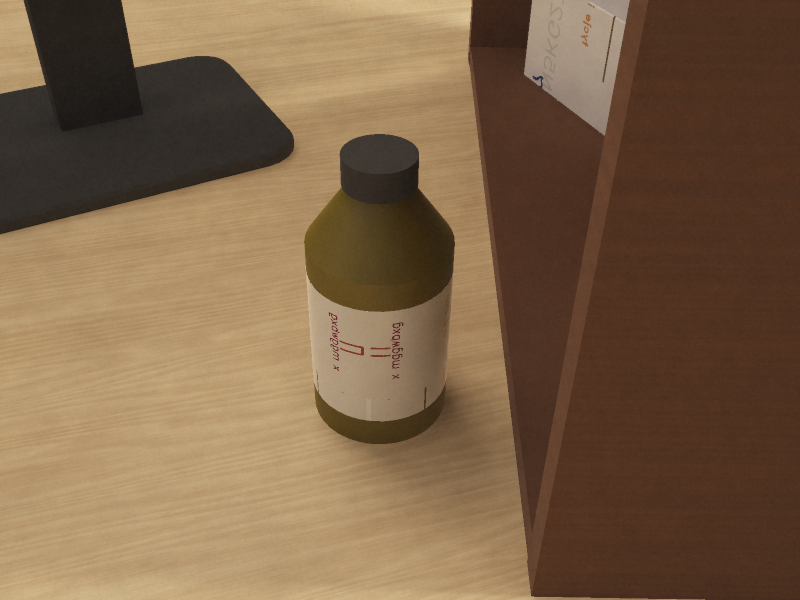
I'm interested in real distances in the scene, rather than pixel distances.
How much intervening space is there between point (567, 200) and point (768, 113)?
0.31 metres

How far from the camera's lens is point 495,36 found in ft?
2.23

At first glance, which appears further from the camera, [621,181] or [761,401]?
[761,401]

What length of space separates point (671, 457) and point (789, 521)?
0.06 metres

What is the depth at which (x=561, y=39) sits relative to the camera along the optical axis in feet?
1.93

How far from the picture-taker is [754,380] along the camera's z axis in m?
0.26

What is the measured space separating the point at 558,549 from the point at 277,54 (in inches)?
20.21

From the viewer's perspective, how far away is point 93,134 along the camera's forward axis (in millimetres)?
578

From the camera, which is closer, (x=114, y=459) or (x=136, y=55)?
(x=114, y=459)

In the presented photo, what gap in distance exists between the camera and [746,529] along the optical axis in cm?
30.1

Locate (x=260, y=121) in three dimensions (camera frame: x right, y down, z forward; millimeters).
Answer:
(-96, -122, 595)

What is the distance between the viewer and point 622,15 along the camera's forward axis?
0.53m

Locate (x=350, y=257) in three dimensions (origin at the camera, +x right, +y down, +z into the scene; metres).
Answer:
(-0.019, -0.016, 0.330)

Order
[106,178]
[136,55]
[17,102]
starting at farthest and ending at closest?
[136,55] → [17,102] → [106,178]

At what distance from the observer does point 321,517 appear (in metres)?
0.35

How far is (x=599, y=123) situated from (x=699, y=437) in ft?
1.14

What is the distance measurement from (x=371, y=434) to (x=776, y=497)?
0.17 meters

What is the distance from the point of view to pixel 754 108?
200 millimetres

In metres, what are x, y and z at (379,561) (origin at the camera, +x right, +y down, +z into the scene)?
(-0.008, 0.102, 0.340)

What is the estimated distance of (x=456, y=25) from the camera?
0.76m

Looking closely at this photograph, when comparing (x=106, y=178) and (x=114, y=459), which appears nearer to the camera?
(x=114, y=459)

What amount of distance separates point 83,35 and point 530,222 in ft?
1.01

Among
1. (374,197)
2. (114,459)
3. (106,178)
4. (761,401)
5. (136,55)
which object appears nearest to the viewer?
(761,401)
